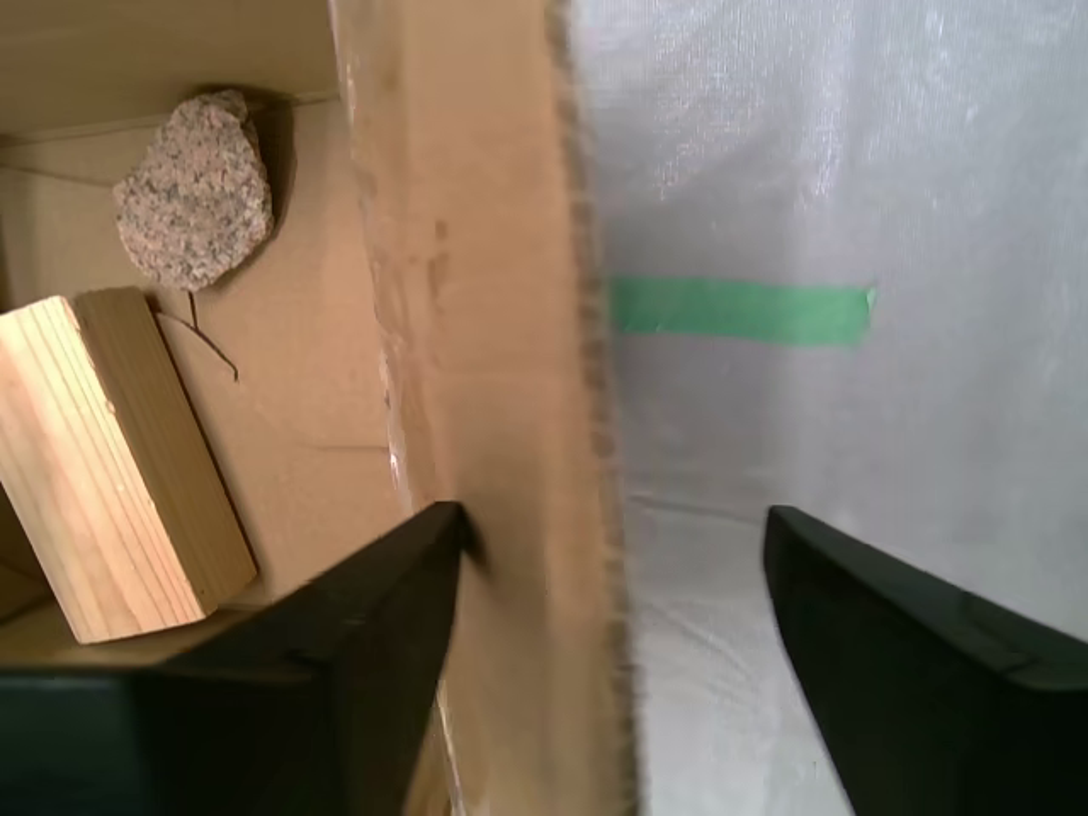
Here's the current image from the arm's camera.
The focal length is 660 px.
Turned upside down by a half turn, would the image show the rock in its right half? Yes
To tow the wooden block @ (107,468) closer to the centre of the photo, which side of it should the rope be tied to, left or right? Right
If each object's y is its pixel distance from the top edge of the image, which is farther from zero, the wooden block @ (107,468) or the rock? The wooden block
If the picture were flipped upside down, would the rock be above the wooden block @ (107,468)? No
